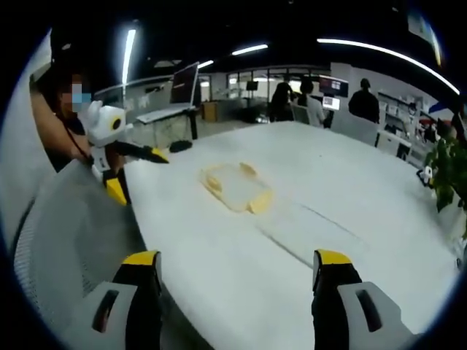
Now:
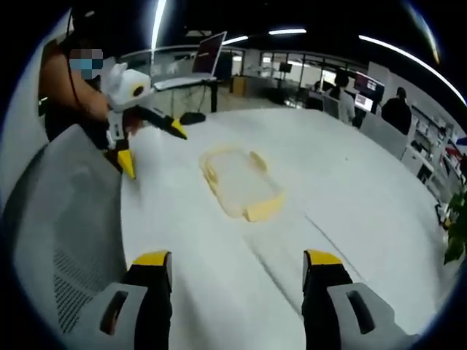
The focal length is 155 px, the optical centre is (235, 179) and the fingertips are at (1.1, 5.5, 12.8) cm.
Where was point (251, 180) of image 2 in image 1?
[246, 184]
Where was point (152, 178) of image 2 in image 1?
[160, 197]
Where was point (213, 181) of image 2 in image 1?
[215, 189]
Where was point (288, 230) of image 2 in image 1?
[286, 215]
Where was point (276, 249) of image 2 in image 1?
[280, 230]
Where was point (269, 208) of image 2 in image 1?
[266, 201]
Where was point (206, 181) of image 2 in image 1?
[208, 191]
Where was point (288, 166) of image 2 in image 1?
[273, 169]
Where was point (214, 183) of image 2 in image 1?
[217, 190]
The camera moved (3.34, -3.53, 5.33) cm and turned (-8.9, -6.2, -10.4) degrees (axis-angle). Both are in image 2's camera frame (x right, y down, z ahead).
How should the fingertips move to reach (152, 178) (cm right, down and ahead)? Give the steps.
Match in image 1: (160, 197)
Lens distortion: small
Without the rotation = (160, 197) rotated by (8.9, 6.2, 10.4) degrees = (180, 161)
Parallax in x = 180 - 152 = 28 px
Pixels from centre = 180 - 235 = -55 px
Depth = (focal length * move right - pixels from centre * move ahead) / parallax = (155 * 3.34 - (-55) * 5.33) / 28 = (517.7 - (-293.15)) / 28 = 810.85 / 28 = 29.0 cm
Right of the camera ≈ -17.3 cm
Down from the camera ≈ -0.2 cm
Offset = (right, down, depth) - fingertips = (-17.3, -0.2, 29.0) - (1.1, 5.5, 12.8) = (-18.4, -5.7, 16.2) cm
Is that point where the fingertips would close? no
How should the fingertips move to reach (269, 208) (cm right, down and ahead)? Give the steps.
Match in image 1: (266, 201)
Lens distortion: small
Without the rotation = (266, 201) rotated by (8.9, 6.2, 10.4) degrees = (281, 184)
Parallax in y = 184 - 208 = -24 px
Pixels from centre = 184 - 179 = 5 px
Depth = (focal length * move down - pixels from centre * move ahead) / parallax = (155 * (-3.53) - 5 * 5.33) / (-24) = (-547.15 - 26.65) / (-24) = -573.8 / (-24) = 23.9 cm
Right of the camera = (x - centre x) * depth / focal length = (269 - 235) * 23.9 / 155 = 5.2 cm
Down from the camera = (y - centre y) * depth / focal length = (208 - 179) * 23.9 / 155 = 4.5 cm
Offset = (right, down, depth) - fingertips = (5.2, 4.5, 23.9) - (1.1, 5.5, 12.8) = (4.1, -1.0, 11.1) cm
Is that point where the fingertips would close? no
